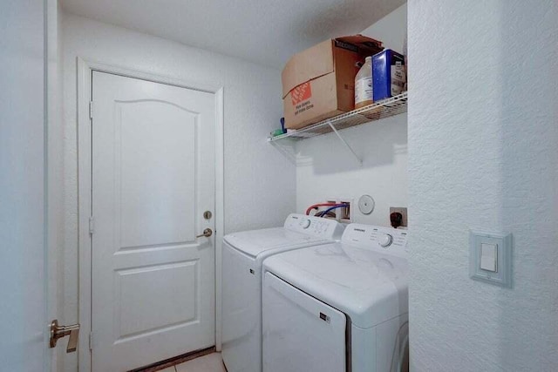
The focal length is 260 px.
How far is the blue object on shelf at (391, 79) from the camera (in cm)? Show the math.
Edges: (384, 49), (386, 99)
Physical span ~ 24.7 cm
Apparent span = sqrt((386 - 384)**2 + (99 - 49)**2) = 50 px
Distance from the camera = focal length * physical span / apparent span = 260 * 24.7 / 50 = 128.4 cm
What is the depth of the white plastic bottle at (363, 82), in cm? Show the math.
Edges: (366, 57), (366, 106)
Physical span ~ 25.9 cm
Apparent span = 106 - 57 = 49 px
Distance from the camera = focal length * physical span / apparent span = 260 * 25.9 / 49 = 137.4 cm
